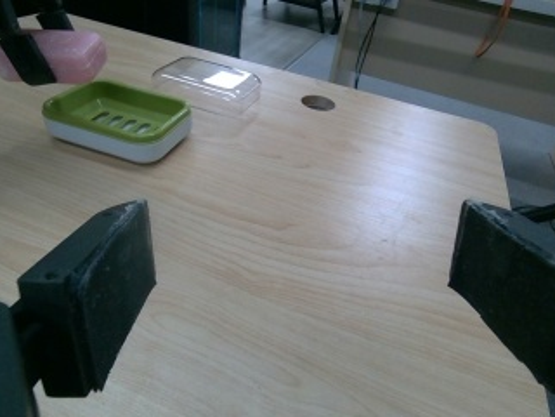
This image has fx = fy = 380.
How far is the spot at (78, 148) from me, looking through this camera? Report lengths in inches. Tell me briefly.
Close to 15.2 inches.

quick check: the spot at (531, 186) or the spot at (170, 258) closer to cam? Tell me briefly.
The spot at (170, 258), I think.

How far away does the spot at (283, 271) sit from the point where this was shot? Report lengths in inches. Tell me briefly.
11.4 inches.

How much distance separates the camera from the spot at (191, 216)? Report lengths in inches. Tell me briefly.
About 12.8 inches from the camera.

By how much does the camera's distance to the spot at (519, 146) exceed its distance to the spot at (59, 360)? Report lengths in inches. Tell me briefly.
70.7 inches farther.

